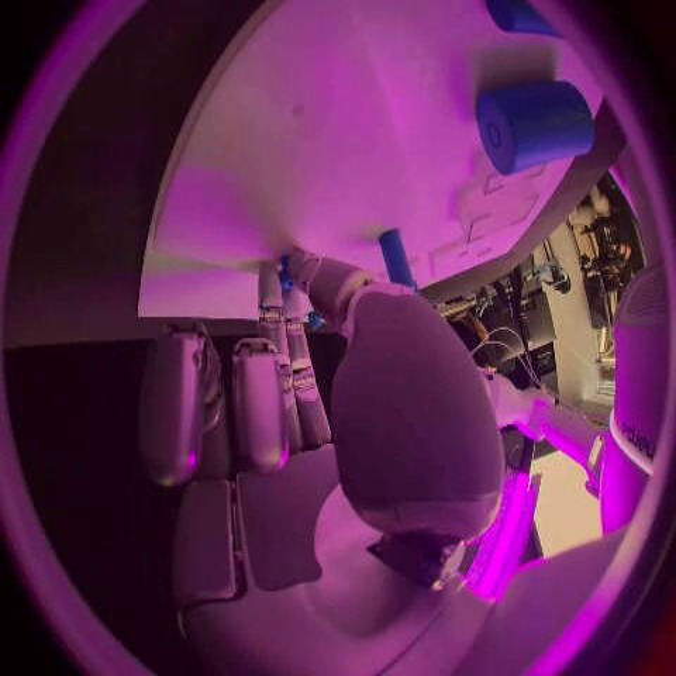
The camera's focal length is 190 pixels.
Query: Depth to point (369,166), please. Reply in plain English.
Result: 8.1cm, roughly.
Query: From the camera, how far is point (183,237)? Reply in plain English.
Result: Looks like 7.9cm.
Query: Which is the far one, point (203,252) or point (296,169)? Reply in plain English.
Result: I think point (203,252).
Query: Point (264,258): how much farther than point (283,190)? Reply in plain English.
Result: Depth difference is 4.5cm.
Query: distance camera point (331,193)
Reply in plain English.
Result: 9.3cm or so.
